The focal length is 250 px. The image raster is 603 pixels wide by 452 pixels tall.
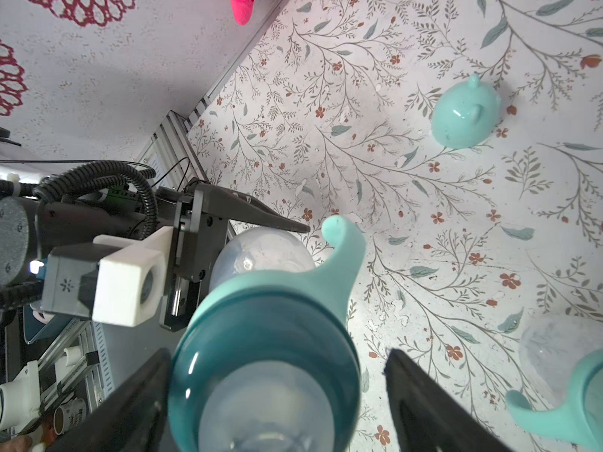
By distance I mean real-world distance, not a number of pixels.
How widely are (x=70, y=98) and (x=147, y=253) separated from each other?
576 millimetres

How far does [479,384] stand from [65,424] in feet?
3.141

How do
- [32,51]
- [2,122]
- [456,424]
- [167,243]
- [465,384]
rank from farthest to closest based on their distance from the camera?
[2,122] > [32,51] > [465,384] > [167,243] > [456,424]

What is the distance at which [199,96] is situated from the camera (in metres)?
0.631

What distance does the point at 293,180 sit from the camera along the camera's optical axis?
43.0cm

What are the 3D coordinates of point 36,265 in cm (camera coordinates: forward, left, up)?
(14.8, 17.1, -2.4)

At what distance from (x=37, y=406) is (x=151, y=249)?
37.96 inches

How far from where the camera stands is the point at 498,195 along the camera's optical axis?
31.1 cm

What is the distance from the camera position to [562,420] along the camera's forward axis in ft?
0.613

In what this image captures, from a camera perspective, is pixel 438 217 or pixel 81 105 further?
pixel 81 105

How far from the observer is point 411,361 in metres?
0.091

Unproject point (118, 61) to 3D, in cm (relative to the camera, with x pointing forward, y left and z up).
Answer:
(47.8, 37.4, 31.3)

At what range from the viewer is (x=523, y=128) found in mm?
310

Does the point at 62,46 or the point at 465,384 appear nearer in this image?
the point at 465,384

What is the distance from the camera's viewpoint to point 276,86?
0.475 m

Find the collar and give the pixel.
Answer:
(265, 333)

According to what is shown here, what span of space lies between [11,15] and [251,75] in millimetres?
387

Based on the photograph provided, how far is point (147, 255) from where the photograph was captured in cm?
13.1
